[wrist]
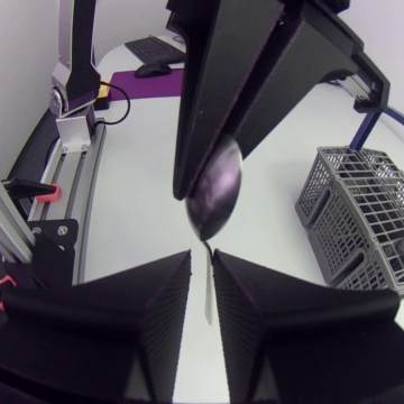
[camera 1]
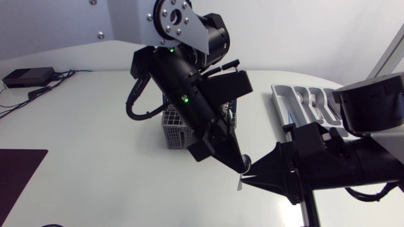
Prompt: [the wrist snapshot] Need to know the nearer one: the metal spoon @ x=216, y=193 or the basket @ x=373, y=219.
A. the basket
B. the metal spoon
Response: B

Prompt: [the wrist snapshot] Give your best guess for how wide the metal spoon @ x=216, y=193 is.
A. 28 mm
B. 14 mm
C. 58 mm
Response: B

